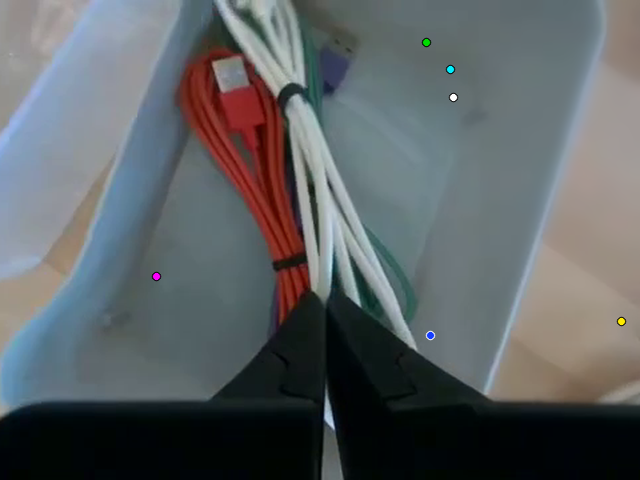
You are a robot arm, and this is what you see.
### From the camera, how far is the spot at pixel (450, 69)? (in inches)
8.2 inches

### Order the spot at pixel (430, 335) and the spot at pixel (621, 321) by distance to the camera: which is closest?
the spot at pixel (430, 335)

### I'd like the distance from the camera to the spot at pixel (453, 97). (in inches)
8.3 inches

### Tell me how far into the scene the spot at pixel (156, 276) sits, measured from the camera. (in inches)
7.7 inches

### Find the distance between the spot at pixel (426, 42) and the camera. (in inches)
8.0 inches

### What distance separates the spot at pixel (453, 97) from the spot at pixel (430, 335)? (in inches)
4.4 inches

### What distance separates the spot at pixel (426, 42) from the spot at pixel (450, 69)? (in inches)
0.7 inches

